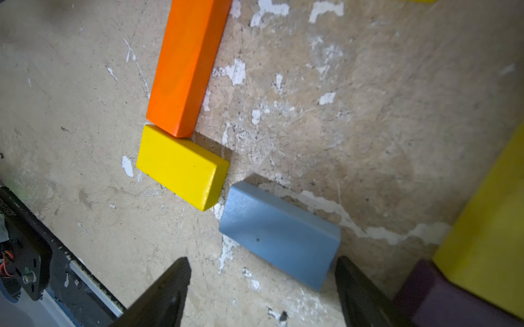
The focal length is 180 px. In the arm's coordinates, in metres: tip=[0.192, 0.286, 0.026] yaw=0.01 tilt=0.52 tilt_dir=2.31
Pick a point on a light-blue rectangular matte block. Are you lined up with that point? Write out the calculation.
Light-blue rectangular matte block: at (282, 233)
Going straight down, the gripper lands at: (264, 263)
Error right in the image: about 0.009 m
Error up in the image: about 0.017 m
Image right, in the arm's axes = (cos(yaw), sin(yaw)) = (cos(0.01), sin(0.01)) = (1.000, 0.010)
Image up, in the arm's axes = (-sin(yaw), cos(yaw)) = (-0.010, 1.000)
Move = error right * image right + error up * image up = 0.009 * (1.000, 0.010) + 0.017 * (-0.010, 1.000) = (0.009, 0.017) m
Goal = tip + move = (0.192, 0.286) + (0.009, 0.017) = (0.201, 0.303) m
Distance to move = sqrt(0.009^2 + 0.017^2) = 0.019 m
Lined up (within 0.02 m)? 0.019 < 0.02, so yes
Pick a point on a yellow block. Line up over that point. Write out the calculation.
Yellow block: at (179, 164)
Going straight down, the gripper lands at: (264, 263)
Error right in the image: about -0.055 m
Error up in the image: about 0.048 m
Image right, in the arm's axes = (cos(yaw), sin(yaw)) = (cos(0.01), sin(0.01)) = (1.000, 0.010)
Image up, in the arm's axes = (-sin(yaw), cos(yaw)) = (-0.010, 1.000)
Move = error right * image right + error up * image up = -0.055 * (1.000, 0.010) + 0.048 * (-0.010, 1.000) = (-0.055, 0.047) m
Goal = tip + move = (0.192, 0.286) + (-0.055, 0.047) = (0.137, 0.333) m
Distance to move = sqrt((-0.055)^2 + 0.047^2) = 0.072 m
Lined up to begin with (within 0.02 m)? 0.072 >= 0.02, so no
